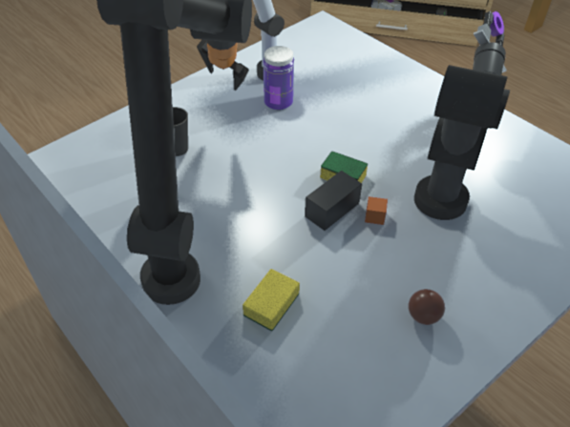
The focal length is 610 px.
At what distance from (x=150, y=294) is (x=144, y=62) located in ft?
1.578

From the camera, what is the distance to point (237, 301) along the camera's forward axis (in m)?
1.203

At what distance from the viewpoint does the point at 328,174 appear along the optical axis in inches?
55.71

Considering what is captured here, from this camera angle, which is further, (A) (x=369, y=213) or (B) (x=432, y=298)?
(A) (x=369, y=213)

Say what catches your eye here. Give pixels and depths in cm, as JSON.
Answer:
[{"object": "box", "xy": [332, 200], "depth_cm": 130.2}, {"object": "ball", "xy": [426, 307], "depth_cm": 113.1}, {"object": "sponge", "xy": [271, 299], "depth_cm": 116.2}]

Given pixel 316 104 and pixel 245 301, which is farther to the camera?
pixel 316 104

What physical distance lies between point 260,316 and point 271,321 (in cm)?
2.5

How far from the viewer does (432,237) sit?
1321mm

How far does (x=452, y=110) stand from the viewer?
1028mm

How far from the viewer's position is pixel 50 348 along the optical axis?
183.9cm

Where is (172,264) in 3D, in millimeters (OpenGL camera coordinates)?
(-214, -97, -1142)

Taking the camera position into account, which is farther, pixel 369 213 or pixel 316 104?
pixel 316 104

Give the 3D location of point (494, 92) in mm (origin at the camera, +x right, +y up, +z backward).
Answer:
(332, 192, -999)

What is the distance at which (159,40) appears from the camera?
2.913 feet

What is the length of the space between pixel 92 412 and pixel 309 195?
0.944 metres

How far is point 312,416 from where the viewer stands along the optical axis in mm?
1049

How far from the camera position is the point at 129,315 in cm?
79.6

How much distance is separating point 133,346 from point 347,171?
2.251 ft
